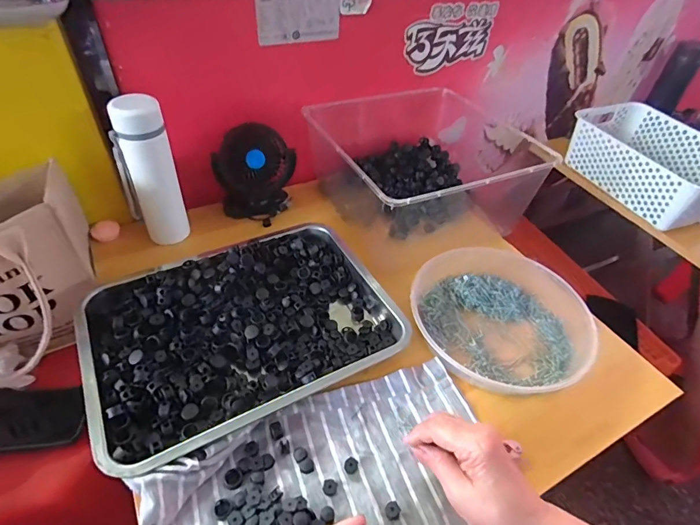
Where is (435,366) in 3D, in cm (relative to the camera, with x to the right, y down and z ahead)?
(10.2, 12.4, 50.1)

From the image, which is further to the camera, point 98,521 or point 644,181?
point 644,181

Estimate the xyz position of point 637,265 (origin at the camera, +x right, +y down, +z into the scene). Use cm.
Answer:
(90.2, 1.0, 132.3)

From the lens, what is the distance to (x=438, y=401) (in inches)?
18.79

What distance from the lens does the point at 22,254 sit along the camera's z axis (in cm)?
45.9

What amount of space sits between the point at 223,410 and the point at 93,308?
0.22 metres

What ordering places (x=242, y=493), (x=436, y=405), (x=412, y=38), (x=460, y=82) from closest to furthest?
(x=242, y=493) → (x=436, y=405) → (x=412, y=38) → (x=460, y=82)

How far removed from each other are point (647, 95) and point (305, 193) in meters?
0.95

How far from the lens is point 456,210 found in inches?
28.33

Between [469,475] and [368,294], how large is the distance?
262mm

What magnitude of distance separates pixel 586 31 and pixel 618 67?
177 millimetres

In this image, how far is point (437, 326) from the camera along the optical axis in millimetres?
545

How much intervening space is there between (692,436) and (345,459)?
3.116 feet

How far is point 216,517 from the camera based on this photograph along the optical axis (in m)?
0.39

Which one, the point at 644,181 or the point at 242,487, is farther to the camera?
the point at 644,181

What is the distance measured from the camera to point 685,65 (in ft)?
3.30

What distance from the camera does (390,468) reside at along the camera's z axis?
42.7 centimetres

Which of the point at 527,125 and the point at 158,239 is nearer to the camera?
the point at 158,239

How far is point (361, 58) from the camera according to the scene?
0.68m

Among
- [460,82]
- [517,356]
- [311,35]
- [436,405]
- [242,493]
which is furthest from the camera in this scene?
[460,82]

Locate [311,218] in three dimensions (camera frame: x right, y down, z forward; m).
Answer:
(-0.064, -0.073, 0.703)

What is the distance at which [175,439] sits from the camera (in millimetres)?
422

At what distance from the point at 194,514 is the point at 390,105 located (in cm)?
67.3
